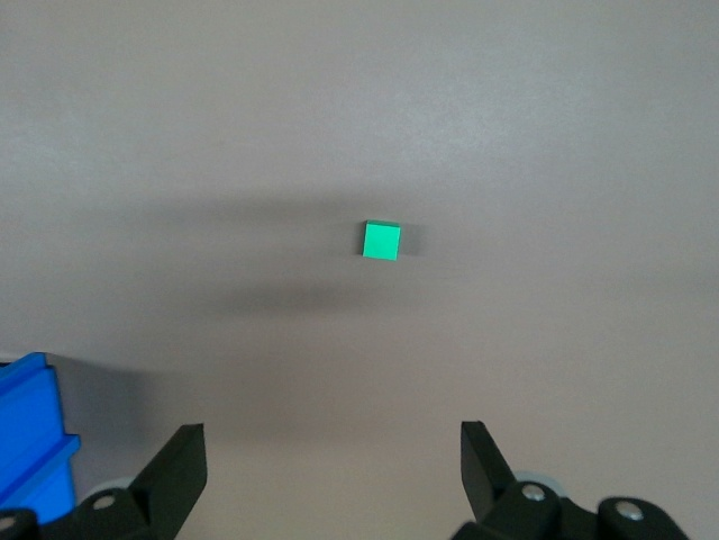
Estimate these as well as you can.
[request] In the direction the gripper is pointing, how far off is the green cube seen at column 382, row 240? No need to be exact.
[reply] 30 centimeters
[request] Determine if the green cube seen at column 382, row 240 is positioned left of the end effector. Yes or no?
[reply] no
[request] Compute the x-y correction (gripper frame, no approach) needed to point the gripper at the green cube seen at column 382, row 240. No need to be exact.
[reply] right 3 centimeters, up 6 centimeters
